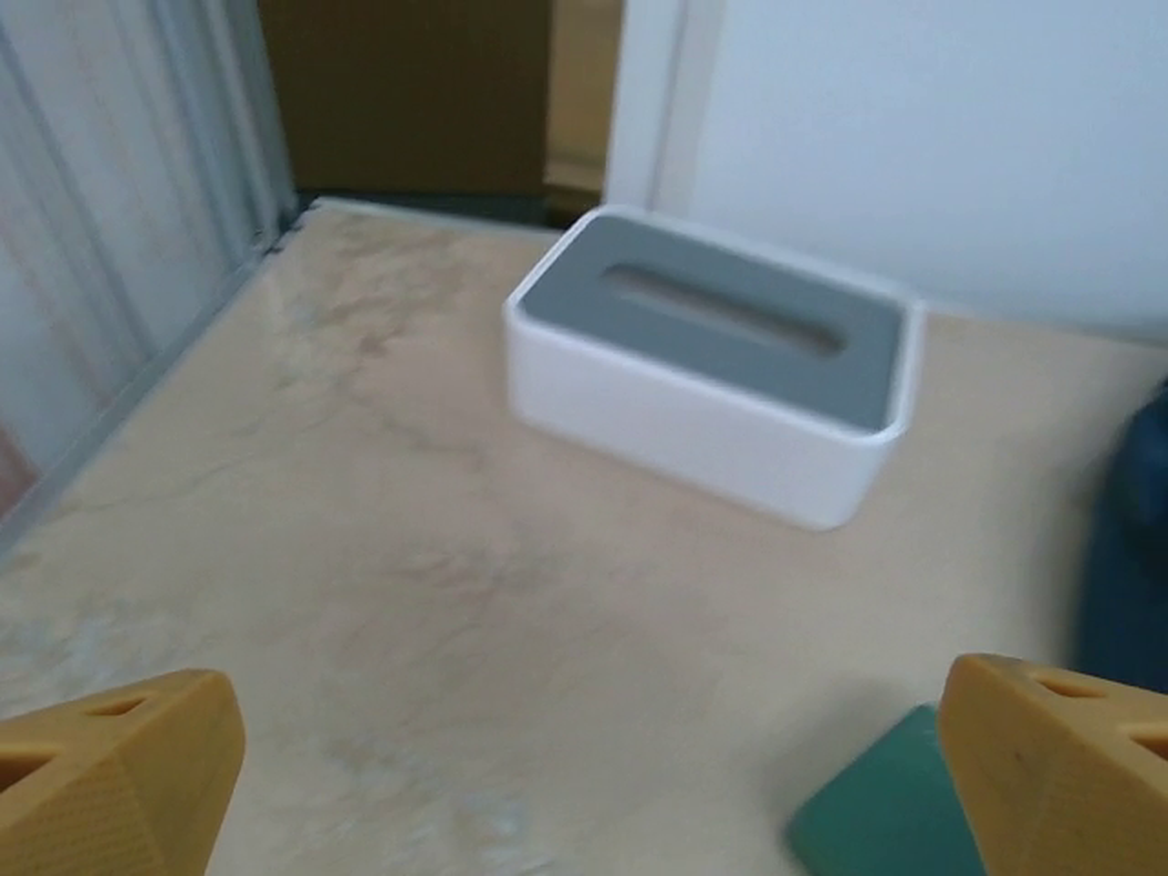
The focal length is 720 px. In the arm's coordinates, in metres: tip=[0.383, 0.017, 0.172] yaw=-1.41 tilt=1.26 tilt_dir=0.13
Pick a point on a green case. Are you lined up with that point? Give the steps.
Green case: at (876, 831)
Spot straight below the gripper: below the image
Offset right in the image ≈ 0.098 m
Offset up in the image ≈ 0.030 m
Image right, in the arm's axes = (cos(yaw), sin(yaw)) = (cos(-1.41), sin(-1.41)) = (0.160, -0.987)
Image up, in the arm's axes = (-sin(yaw), cos(yaw)) = (0.987, 0.160)
Move = offset right × image right + offset up × image up = 0.098 × (0.160, -0.987) + 0.030 × (0.987, 0.160) = (0.045, -0.092) m
Target = tip + move = (0.383, 0.017) + (0.045, -0.092) = (0.428, -0.075) m
Distance to move = √(0.045² + (-0.092)²) = 0.102 m
Lined up (within 0.02 m)? 0.102 ≥ 0.02, so no
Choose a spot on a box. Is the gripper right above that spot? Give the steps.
Box: at (712, 365)
Spot straight below the gripper: below the image
Offset right in the image ≈ 0.060 m
Offset up in the image ≈ 0.197 m
Image right, in the arm's axes = (cos(yaw), sin(yaw)) = (cos(-1.41), sin(-1.41)) = (0.160, -0.987)
Image up, in the arm's axes = (-sin(yaw), cos(yaw)) = (0.987, 0.160)
Move = offset right × image right + offset up × image up = 0.060 × (0.160, -0.987) + 0.197 × (0.987, 0.160) = (0.204, -0.028) m
Target = tip + move = (0.383, 0.017) + (0.204, -0.028) = (0.587, -0.011) m
Distance to move = √(0.204² + (-0.028)²) = 0.206 m
Lined up (within 0.02 m)? 0.206 ≥ 0.02, so no
